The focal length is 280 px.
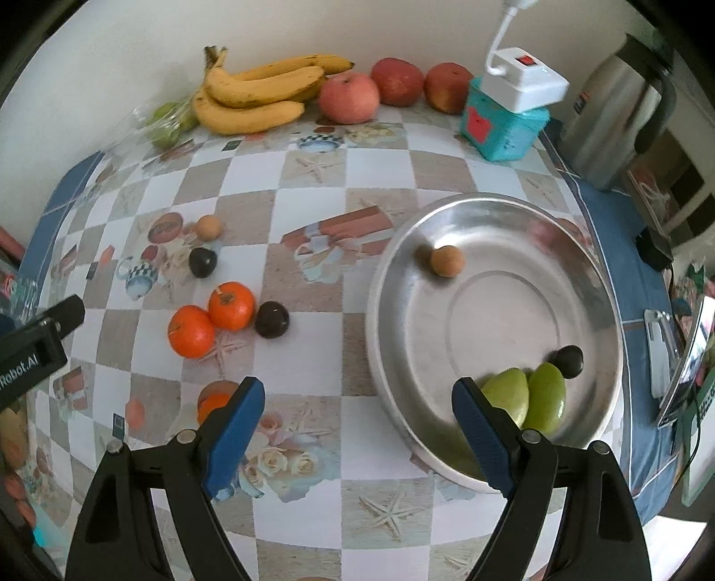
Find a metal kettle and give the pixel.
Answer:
(621, 107)

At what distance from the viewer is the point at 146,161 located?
288 mm

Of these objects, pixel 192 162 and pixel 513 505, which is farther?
pixel 192 162

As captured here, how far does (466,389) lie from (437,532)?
0.148m

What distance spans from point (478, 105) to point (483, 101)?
0.45 inches

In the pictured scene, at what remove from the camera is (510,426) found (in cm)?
7.3

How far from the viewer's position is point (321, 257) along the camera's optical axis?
0.729 ft

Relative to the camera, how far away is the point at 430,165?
257 mm

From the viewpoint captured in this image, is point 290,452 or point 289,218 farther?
point 289,218

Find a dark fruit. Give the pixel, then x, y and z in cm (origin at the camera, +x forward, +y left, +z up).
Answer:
(568, 361), at (17.2, -17.4, -4.4)

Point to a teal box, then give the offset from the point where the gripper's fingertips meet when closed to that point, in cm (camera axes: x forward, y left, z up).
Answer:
(505,125), offset (8.1, -15.6, 22.8)

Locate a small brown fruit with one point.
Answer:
[447, 262]

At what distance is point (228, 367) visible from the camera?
194 mm

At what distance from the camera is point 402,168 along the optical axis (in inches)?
10.02

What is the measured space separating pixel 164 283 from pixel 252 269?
0.099 m

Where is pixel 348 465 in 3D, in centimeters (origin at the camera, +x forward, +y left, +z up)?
(17.0, 0.6, -11.2)

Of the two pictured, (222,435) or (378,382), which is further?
(378,382)

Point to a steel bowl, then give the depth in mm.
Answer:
(527,215), 206 mm

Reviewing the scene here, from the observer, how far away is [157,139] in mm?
264

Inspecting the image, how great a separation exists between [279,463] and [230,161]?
0.314 meters

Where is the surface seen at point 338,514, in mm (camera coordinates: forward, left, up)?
(157, 13, -150)

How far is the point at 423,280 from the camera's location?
0.212 meters
